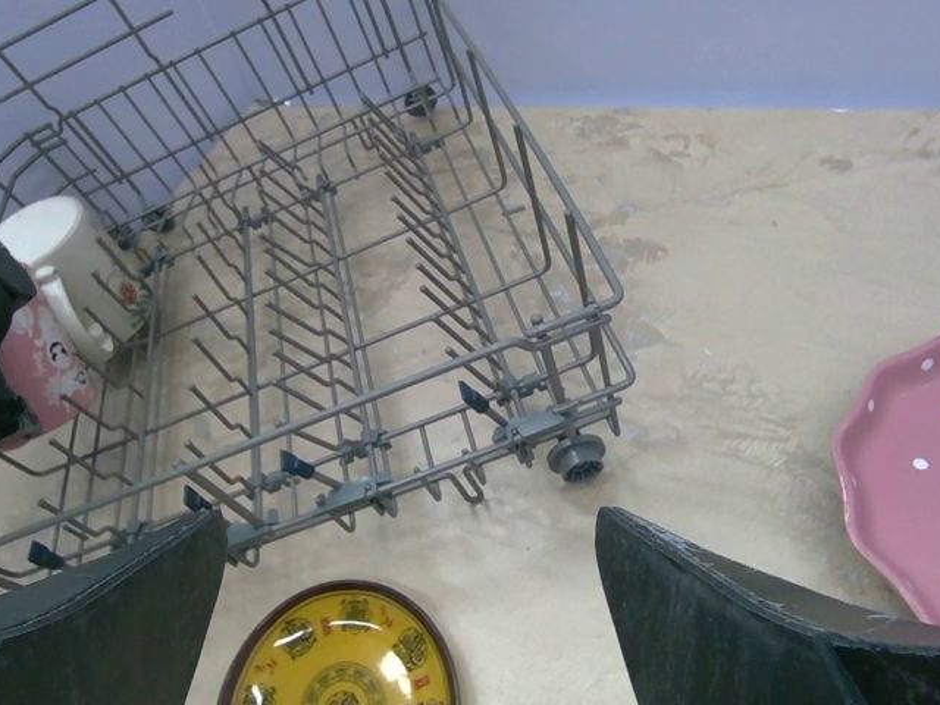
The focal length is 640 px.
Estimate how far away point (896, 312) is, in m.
0.406
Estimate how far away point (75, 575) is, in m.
0.096
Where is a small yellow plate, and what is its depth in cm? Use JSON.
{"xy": [345, 646], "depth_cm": 38.8}
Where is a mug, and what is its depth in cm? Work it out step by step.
Location: (52, 234)
Endpoints: (31, 204), (126, 338)
Span in pixels = √((126 - 31)² + (338 - 204)²) = 164 px
Physical span ≈ 14.5 cm
Distance = focal length · physical span / span in pixels = 640 · 14.5 / 164 = 56.6 cm
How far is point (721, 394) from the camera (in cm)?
41.2
